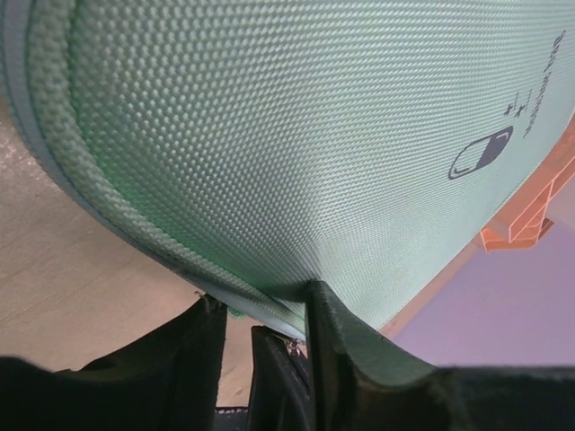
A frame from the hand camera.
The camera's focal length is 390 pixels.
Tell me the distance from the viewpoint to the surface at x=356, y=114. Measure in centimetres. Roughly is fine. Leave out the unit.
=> 12
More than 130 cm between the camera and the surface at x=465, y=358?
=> no
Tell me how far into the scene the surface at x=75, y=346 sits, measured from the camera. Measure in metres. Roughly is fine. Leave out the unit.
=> 0.22
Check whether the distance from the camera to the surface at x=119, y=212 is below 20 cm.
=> yes
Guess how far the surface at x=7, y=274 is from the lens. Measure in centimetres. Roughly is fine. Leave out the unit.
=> 17
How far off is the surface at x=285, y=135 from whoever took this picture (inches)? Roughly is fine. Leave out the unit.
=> 4
